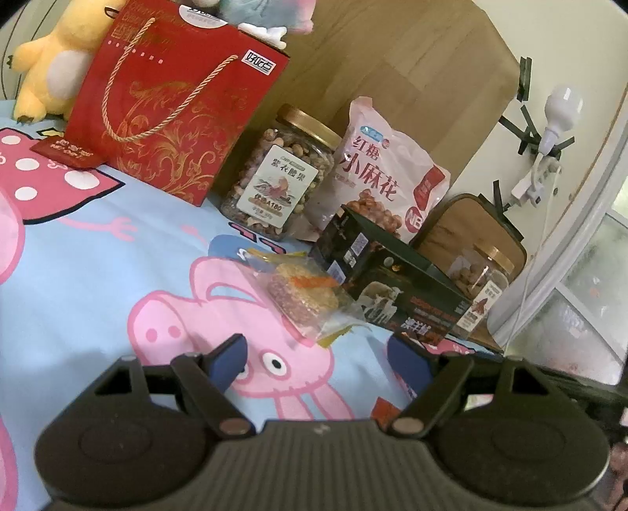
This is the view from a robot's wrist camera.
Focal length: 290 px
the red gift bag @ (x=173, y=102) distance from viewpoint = 23.2 cm.
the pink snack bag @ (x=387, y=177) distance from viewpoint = 40.2 cm.
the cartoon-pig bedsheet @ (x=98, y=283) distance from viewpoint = 13.9 cm.
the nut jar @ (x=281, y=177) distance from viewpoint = 31.7 cm.
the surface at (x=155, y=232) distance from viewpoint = 21.4 cm.
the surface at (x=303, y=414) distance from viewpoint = 16.5 cm.
